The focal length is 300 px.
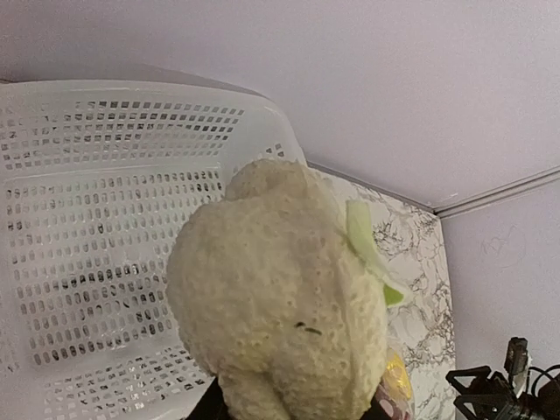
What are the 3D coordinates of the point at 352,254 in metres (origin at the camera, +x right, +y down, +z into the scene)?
(0.017, 0.010, 0.075)

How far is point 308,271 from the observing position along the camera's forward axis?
0.07 meters

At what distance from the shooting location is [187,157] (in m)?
0.33

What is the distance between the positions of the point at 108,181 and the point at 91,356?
180 mm

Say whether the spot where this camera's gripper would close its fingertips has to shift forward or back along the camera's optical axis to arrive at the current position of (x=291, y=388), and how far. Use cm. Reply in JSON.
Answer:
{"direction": "back", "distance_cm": 2.9}

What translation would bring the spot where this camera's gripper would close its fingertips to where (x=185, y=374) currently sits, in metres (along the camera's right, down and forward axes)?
(-0.084, 0.077, 0.117)

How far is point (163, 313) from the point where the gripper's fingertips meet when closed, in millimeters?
230

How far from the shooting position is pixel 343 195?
0.53 metres

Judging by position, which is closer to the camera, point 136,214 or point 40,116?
point 40,116

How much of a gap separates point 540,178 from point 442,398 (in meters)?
0.65

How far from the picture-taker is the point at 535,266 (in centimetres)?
59.5

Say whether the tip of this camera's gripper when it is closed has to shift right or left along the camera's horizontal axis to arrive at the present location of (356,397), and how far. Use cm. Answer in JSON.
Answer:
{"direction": "right", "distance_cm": 1.6}

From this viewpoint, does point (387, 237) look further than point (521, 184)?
No

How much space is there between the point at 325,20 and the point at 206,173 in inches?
8.87

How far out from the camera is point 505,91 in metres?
0.33

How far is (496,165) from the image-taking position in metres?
0.56

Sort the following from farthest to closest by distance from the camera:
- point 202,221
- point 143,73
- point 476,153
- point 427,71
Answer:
1. point 476,153
2. point 427,71
3. point 143,73
4. point 202,221

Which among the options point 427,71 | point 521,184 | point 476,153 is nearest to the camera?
point 427,71

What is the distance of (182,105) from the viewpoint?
0.844ft

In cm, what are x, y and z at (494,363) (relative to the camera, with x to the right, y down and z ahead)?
(59.6, 42.0, 62.2)

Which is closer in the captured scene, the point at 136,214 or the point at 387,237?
the point at 136,214

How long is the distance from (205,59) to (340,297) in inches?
11.58

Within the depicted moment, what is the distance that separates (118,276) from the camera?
259 mm

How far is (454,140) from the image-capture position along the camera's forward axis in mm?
462

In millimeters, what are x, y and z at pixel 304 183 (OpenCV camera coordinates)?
(6, -10, 89)

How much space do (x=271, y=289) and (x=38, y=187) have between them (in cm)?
28.8

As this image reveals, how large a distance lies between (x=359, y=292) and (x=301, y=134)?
389mm
